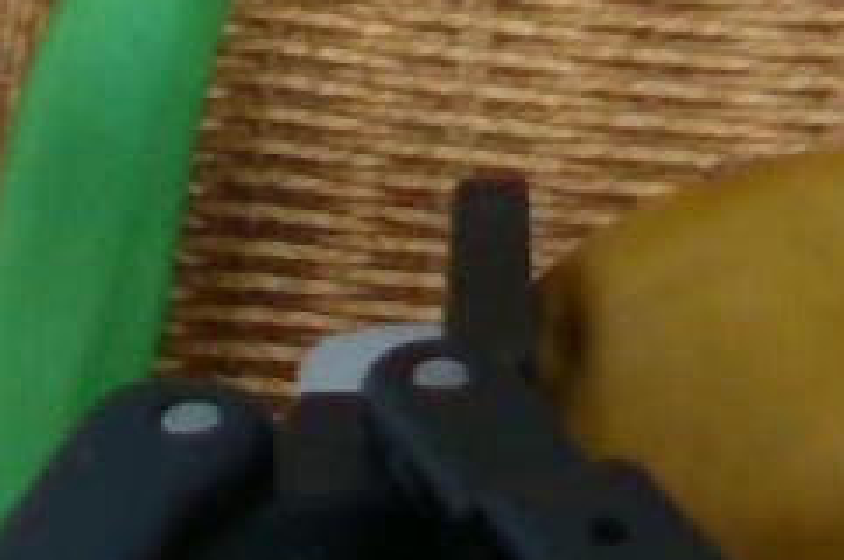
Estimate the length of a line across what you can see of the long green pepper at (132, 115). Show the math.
Physical size: about 2.5 cm
Opposite edges: (27, 83), (194, 135)
Apparent size = sqrt((194 - 27)^2 + (135 - 83)^2) = 175 px
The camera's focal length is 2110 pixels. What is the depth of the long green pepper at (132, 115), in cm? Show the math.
Distance = focal length * physical size / apparent size = 2110 * 2.5 / 175 = 30.1 cm
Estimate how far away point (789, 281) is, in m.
0.170
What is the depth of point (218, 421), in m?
0.143
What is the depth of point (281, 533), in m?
0.140
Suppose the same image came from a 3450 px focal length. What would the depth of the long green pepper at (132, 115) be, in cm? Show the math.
Distance = focal length * physical size / apparent size = 3450 * 2.5 / 175 = 49.3 cm
